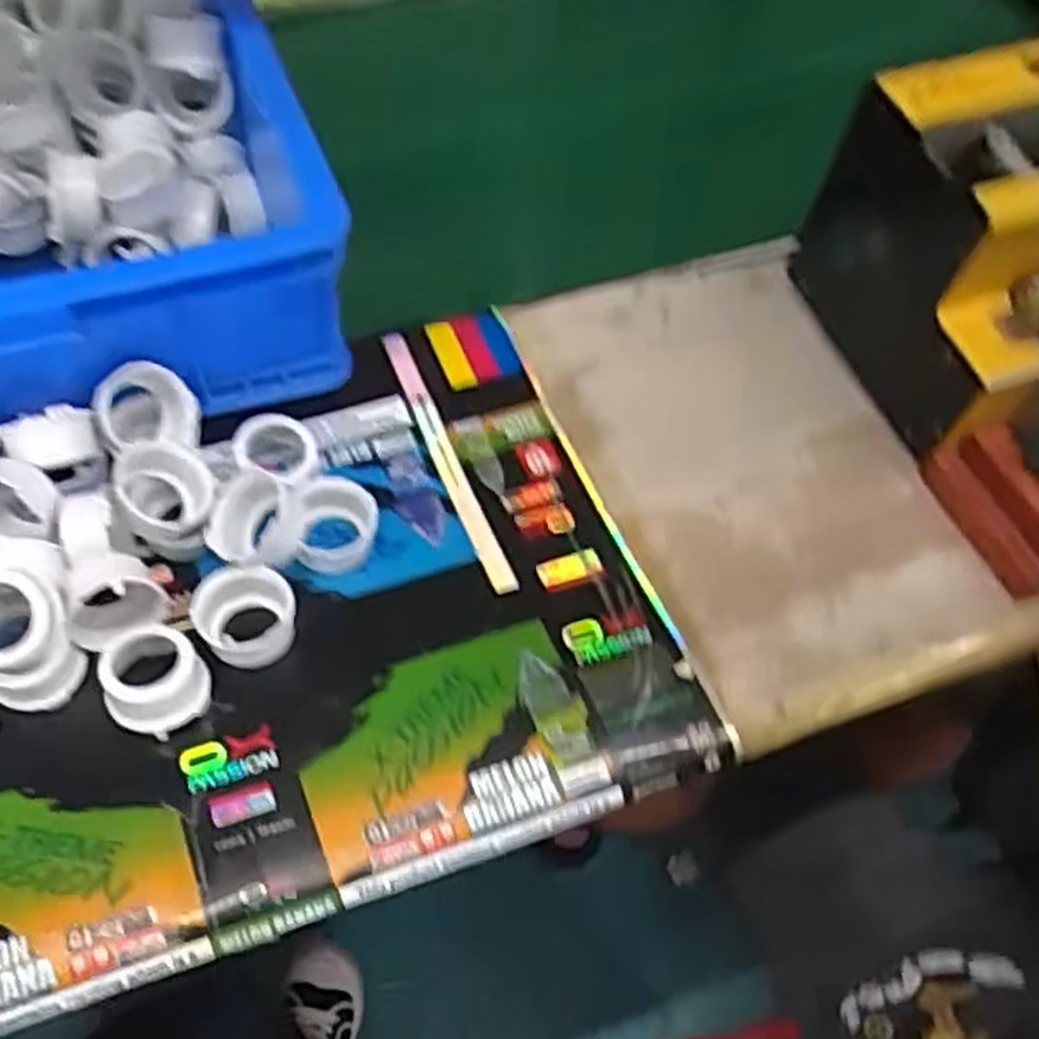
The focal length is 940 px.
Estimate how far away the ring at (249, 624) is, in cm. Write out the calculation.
Endpoints: (188, 613), (296, 613)
Actual span ≈ 5.9 cm
Span in the image = 296 - 188 = 108 px
Distance from the camera = focal length × actual span / span in the image = 940 × 5.9 / 108 = 51.4 cm
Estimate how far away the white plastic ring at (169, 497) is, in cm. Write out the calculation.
Endpoints: (162, 443), (162, 550)
Actual span ≈ 6.0 cm
Span in the image = 550 - 443 = 107 px
Distance from the camera = focal length × actual span / span in the image = 940 × 6.0 / 107 = 52.7 cm
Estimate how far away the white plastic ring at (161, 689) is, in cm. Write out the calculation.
Endpoints: (156, 624), (157, 741)
Actual span ≈ 6.1 cm
Span in the image = √((157 - 156)² + (741 - 624)²) = 117 px
Distance from the camera = focal length × actual span / span in the image = 940 × 6.1 / 117 = 49.0 cm
